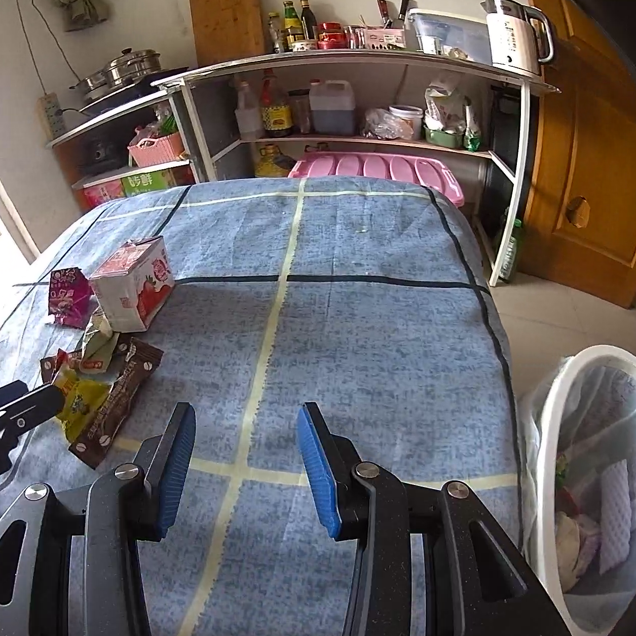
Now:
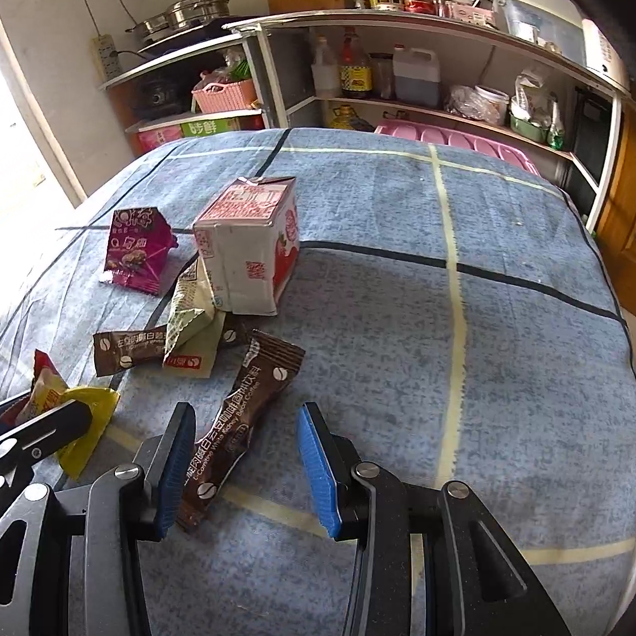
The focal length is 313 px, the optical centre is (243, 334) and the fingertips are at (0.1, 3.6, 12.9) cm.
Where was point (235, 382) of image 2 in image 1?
[120, 372]
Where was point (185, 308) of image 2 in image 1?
[90, 331]
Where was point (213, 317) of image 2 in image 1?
[111, 336]
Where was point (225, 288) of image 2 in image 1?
[113, 316]
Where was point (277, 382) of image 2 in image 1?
[145, 371]
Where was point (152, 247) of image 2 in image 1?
[77, 295]
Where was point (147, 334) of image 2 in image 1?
[73, 353]
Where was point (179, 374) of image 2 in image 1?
[89, 373]
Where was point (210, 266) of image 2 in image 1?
[102, 303]
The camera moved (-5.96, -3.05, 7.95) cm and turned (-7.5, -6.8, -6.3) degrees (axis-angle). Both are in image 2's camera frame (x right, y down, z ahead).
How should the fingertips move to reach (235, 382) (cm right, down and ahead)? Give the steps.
In image 1: (120, 372)
Lens distortion: too large to triangulate
Estimated depth ≈ 13.6 cm
Right of the camera = (x - centre x) · depth / focal length = (235 - 243) · 13.6 / 313 = -0.3 cm
Down from the camera = (y - centre y) · depth / focal length = (382 - 334) · 13.6 / 313 = 2.1 cm
Offset = (right, down, depth) - fingertips = (-0.3, 2.1, 13.6) - (0.1, 3.6, 12.9) = (-0.4, -1.5, 0.7) cm
Would the fingertips close on that exact spot? maybe
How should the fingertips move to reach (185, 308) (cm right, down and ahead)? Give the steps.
In image 1: (90, 331)
Lens distortion: too large to triangulate
Estimated depth ≈ 15.3 cm
Right of the camera = (x - centre x) · depth / focal length = (185 - 243) · 15.3 / 313 = -2.8 cm
Down from the camera = (y - centre y) · depth / focal length = (308 - 334) · 15.3 / 313 = -1.3 cm
Offset = (right, down, depth) - fingertips = (-2.8, -1.3, 15.3) - (0.1, 3.6, 12.9) = (-2.9, -4.9, 2.4) cm
Would the fingertips close on that exact spot? no
